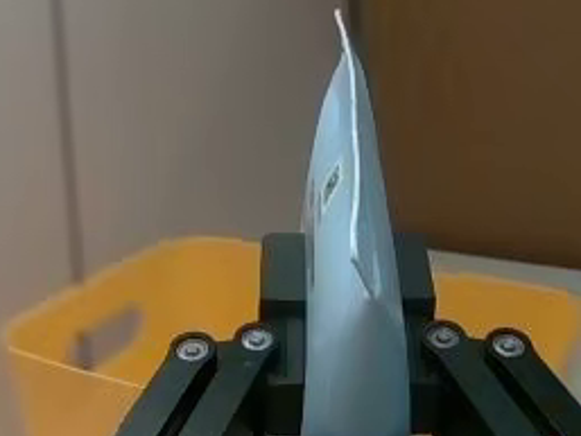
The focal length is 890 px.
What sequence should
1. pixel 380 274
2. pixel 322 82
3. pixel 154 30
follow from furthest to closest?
pixel 322 82, pixel 154 30, pixel 380 274

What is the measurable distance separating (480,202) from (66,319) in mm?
519

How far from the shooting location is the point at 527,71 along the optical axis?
879 millimetres

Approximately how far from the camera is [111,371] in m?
0.611

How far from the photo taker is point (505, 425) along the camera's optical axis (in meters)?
0.144

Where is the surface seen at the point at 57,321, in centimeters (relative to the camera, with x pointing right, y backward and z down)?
(-14.2, -56.0, 6.2)

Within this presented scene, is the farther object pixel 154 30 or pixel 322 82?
pixel 322 82

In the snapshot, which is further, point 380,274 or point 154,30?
point 154,30

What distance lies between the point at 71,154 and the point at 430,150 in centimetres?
46.6

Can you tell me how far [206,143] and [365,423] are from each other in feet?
2.013

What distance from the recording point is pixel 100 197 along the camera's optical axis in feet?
2.092

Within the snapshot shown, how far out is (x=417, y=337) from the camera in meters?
0.161

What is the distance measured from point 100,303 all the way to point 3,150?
0.119m

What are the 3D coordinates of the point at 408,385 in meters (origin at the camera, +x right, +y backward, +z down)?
(0.019, -0.147, 0.026)

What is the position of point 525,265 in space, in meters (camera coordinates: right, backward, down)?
(0.245, -0.934, 0.048)

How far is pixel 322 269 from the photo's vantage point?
0.505 ft

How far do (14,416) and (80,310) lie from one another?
0.083 m

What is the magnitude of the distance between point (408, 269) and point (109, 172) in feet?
1.639

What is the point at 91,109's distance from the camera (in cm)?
61.4

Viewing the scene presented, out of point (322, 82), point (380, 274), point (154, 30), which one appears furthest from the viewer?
point (322, 82)

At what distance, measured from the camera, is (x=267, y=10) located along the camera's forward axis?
0.805 m

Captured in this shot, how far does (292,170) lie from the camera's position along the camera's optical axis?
88.7 cm
